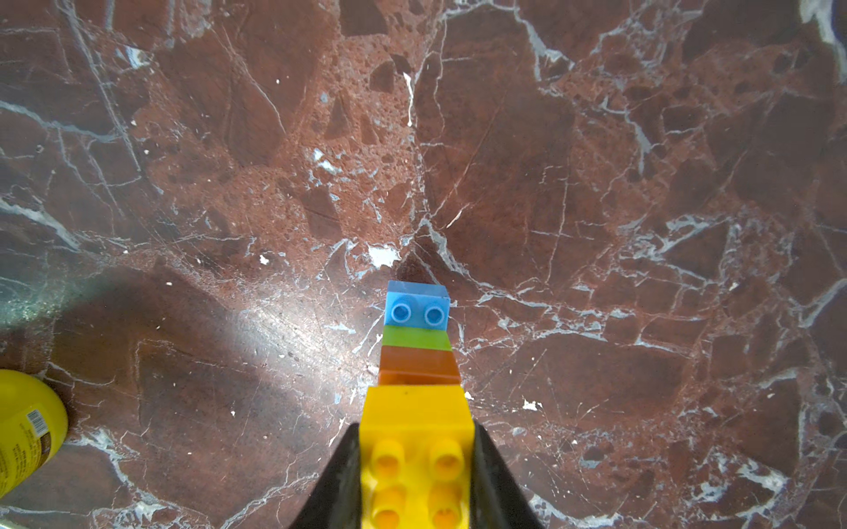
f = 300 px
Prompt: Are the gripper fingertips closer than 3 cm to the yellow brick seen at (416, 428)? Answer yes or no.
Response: Yes

